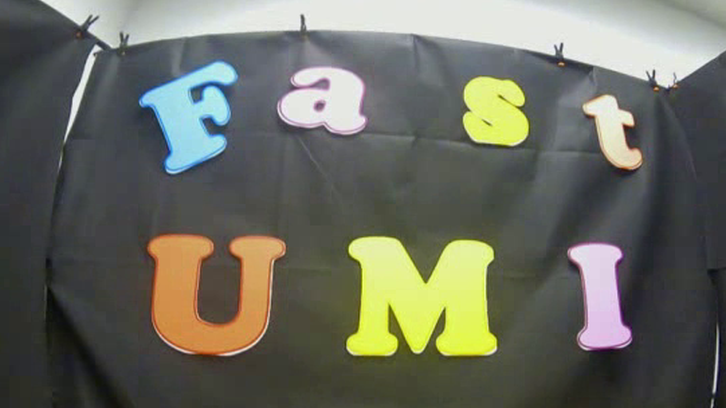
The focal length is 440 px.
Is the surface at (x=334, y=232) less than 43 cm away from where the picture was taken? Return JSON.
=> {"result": false}
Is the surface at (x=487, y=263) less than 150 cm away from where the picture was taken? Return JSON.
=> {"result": true}
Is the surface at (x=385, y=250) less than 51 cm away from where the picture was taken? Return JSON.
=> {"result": false}
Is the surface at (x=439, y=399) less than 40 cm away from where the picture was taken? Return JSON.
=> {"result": false}
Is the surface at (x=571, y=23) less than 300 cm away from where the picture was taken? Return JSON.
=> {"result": true}
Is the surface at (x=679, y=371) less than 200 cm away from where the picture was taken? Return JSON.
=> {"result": true}
